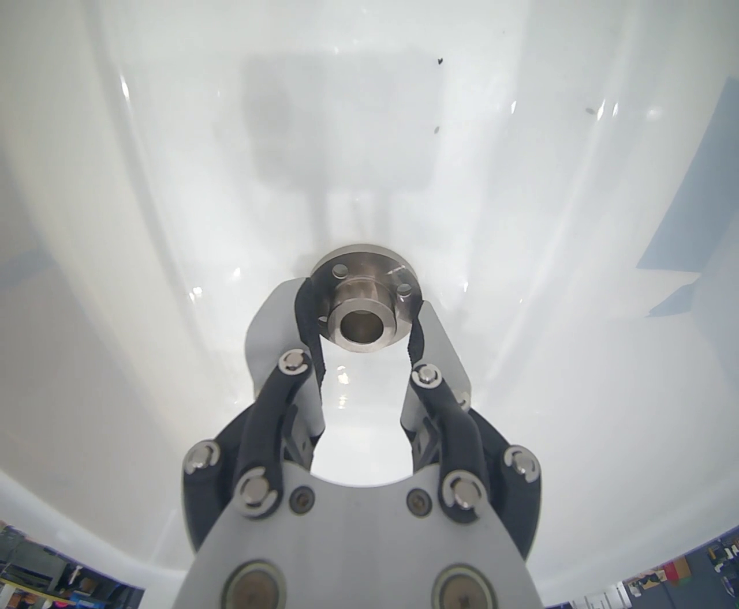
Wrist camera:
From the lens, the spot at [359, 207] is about eleven centimetres away.
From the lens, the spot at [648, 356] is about fifteen centimetres away.
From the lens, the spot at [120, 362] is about sixteen centimetres away.
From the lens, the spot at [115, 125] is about nine centimetres away.
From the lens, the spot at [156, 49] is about eight centimetres away.
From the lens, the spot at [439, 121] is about nine centimetres away.
